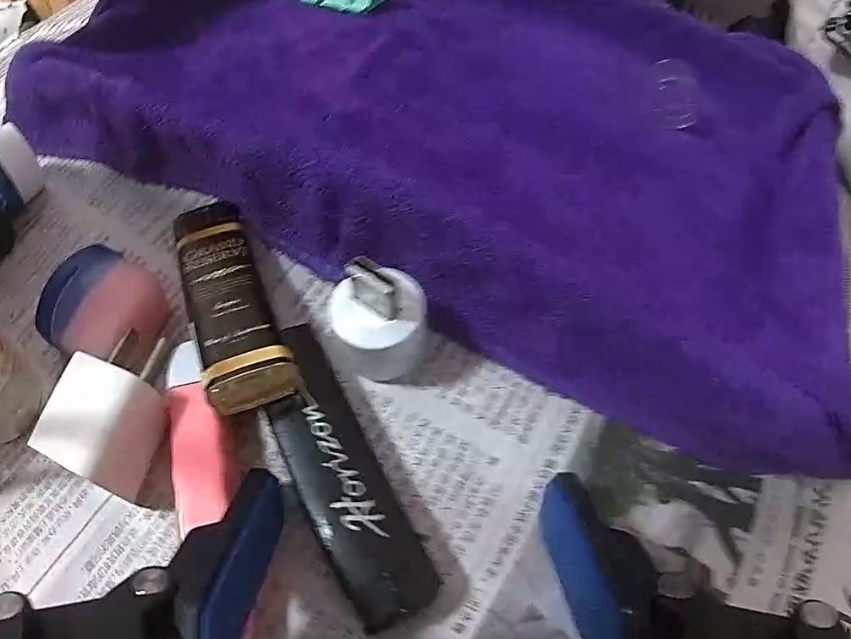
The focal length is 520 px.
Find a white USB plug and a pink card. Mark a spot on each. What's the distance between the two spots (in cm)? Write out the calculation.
White USB plug: pixel (378, 313), depth: about 12.2 cm
Pink card: pixel (201, 459), depth: about 11.5 cm
Difference in the image plane: about 5.5 cm
Depth difference = 12.2 - 11.5 = 0.7 cm
Distance = sqrt(difference in the image plane^2 + depth difference^2) = sqrt(5.5^2 + 0.7^2) = 5.5 cm
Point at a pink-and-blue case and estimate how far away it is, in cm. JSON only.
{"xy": [100, 296], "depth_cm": 13.0}
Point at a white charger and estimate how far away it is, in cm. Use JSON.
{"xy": [100, 410], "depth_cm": 10.7}
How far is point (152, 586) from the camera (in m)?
0.071
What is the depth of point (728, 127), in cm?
19.9
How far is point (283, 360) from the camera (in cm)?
11.9
